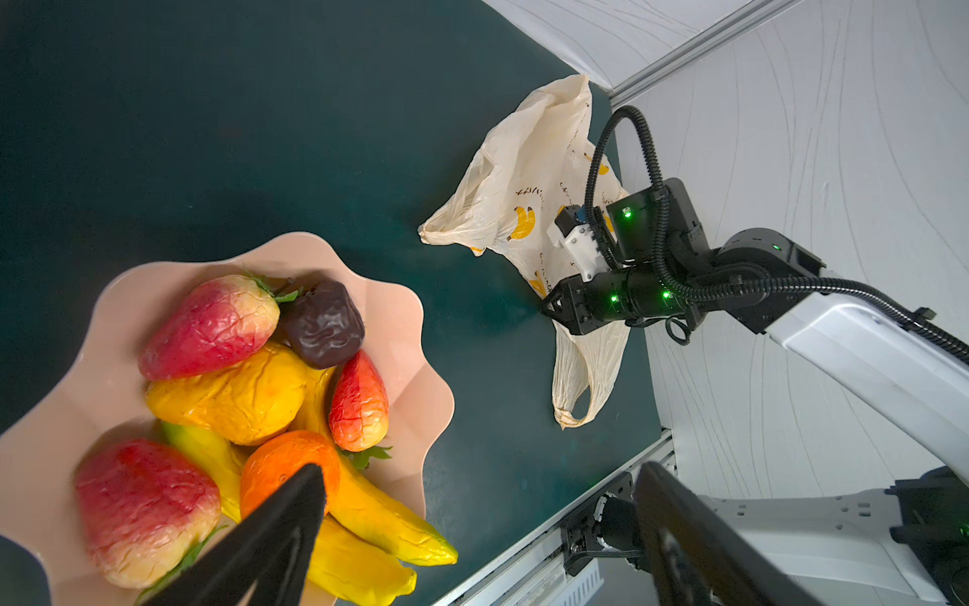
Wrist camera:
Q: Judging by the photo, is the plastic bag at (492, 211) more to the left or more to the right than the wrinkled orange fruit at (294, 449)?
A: Right.
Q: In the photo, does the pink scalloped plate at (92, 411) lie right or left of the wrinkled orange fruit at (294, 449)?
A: Left.
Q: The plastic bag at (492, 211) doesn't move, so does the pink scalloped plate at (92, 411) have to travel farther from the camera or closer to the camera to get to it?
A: Farther.
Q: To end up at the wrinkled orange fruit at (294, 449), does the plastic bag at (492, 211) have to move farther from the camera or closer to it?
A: Closer.
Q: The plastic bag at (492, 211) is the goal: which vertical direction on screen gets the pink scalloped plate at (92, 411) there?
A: Up.
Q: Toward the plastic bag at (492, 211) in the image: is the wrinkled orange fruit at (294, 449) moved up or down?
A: Up.
